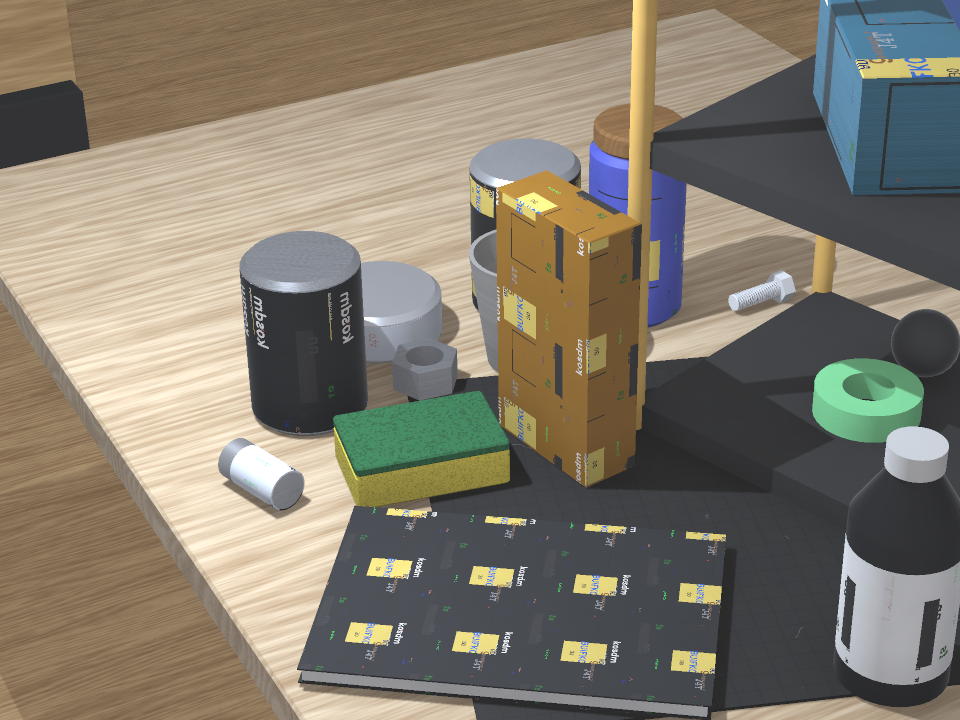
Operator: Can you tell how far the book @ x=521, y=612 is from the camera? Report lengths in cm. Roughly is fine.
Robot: 109 centimetres
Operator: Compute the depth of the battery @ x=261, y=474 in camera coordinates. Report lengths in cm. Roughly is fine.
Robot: 119 centimetres
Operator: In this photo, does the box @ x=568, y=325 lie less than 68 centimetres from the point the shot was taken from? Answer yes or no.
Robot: no
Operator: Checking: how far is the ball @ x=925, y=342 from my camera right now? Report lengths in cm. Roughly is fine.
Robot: 125 centimetres
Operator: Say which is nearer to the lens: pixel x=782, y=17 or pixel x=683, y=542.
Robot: pixel x=683, y=542
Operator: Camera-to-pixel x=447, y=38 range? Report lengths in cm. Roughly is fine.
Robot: 352 centimetres
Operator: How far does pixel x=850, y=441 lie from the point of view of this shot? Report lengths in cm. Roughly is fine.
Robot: 122 centimetres
